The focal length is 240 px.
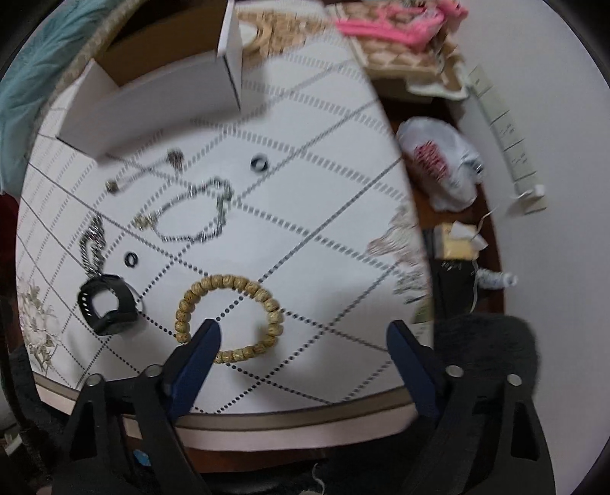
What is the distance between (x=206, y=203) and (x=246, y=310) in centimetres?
8.6

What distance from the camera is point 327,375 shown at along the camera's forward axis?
158 mm

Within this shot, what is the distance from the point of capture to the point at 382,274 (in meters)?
0.163

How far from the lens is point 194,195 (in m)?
0.165

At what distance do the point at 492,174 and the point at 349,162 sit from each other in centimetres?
63.7

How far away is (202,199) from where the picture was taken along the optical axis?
16.5cm

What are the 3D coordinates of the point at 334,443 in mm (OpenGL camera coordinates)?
(27, -157, -154)

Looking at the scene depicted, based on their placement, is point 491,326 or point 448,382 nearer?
point 448,382

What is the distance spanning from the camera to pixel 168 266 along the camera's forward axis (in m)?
0.161

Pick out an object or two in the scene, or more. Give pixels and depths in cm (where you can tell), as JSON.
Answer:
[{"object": "woven tray", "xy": [404, 50]}, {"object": "white plastic bag", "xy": [439, 164], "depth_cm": 45.0}, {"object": "wristband", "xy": [109, 305], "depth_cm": 15.7}, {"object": "bead bracelet", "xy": [229, 316]}]

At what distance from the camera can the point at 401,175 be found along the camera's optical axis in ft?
0.554

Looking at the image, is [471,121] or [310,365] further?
[471,121]

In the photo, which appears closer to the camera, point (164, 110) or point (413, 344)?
point (413, 344)

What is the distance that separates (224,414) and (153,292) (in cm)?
11.5

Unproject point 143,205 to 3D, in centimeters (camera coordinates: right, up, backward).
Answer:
(-13.6, 4.6, -16.3)

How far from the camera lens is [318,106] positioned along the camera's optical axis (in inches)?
6.75

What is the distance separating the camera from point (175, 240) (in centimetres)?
16.2

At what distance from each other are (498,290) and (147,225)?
0.832m
